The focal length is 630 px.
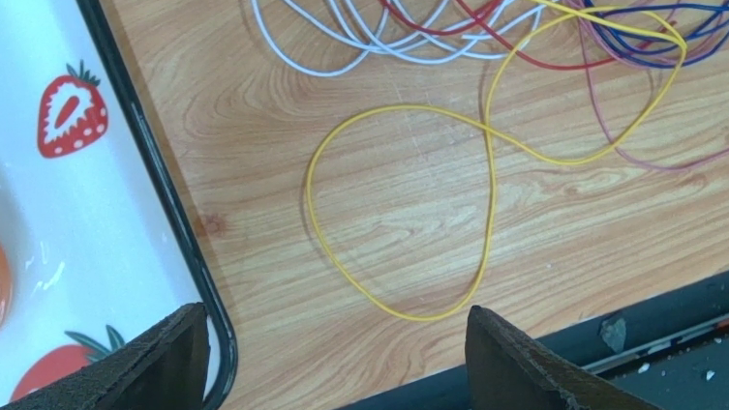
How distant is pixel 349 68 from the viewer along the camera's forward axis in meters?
0.301

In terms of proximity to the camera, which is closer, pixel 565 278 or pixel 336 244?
pixel 336 244

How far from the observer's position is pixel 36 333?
290 mm

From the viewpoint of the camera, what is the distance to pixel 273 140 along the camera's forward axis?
301 millimetres

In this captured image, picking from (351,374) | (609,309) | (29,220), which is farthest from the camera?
(609,309)

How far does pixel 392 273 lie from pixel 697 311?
0.622ft

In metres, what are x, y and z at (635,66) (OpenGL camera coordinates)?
(0.138, 0.070, -0.329)

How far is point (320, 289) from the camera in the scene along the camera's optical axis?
318 millimetres

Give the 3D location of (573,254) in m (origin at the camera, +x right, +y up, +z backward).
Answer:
(0.112, -0.027, -0.342)

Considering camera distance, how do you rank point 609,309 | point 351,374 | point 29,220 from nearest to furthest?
point 29,220
point 351,374
point 609,309

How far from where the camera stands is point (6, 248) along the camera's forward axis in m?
0.281

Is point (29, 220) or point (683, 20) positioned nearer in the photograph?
point (29, 220)

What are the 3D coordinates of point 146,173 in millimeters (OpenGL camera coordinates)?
(-100, 14, -287)

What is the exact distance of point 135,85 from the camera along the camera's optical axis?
285 millimetres

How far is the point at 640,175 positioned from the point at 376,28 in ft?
0.531

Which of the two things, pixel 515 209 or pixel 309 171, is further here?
pixel 515 209

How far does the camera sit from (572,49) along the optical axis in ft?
1.055

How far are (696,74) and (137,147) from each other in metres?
0.283

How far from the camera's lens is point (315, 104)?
302 mm

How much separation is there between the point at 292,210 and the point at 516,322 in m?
0.137

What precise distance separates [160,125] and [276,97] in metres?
0.055

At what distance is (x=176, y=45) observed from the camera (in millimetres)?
285
